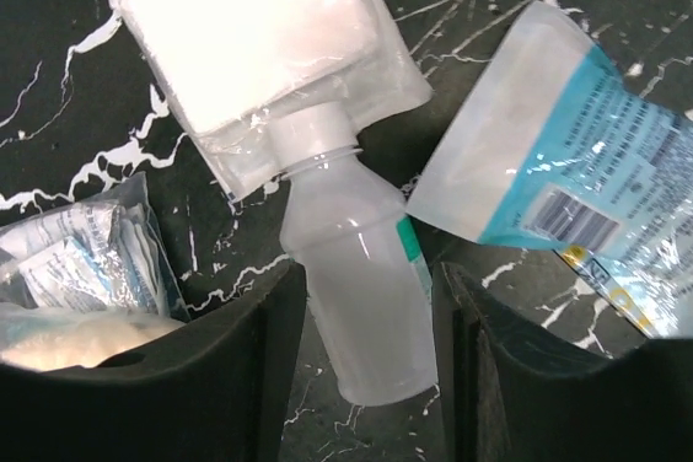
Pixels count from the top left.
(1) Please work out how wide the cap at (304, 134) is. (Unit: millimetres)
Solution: Approx. 15 mm.
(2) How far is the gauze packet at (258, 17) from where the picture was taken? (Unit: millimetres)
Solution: Approx. 173 mm.
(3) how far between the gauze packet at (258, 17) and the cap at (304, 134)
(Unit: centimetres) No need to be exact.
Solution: Approx. 5 cm.
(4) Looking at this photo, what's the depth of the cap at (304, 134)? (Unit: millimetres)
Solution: Approx. 155 mm.
